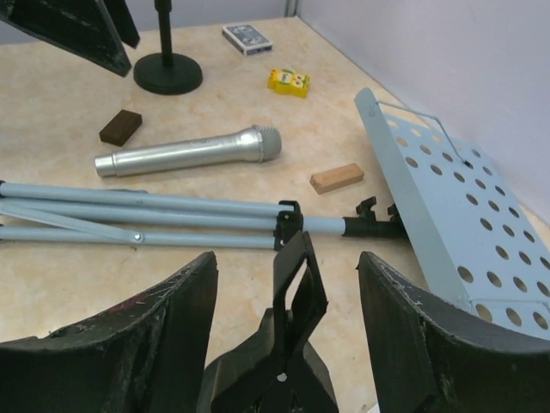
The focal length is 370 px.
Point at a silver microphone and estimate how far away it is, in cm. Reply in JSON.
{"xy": [251, 145], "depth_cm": 48.8}
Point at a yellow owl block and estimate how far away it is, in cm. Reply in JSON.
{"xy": [286, 82], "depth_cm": 63.5}
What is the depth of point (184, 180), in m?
0.475
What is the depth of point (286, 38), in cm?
78.5
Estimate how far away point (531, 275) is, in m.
0.434
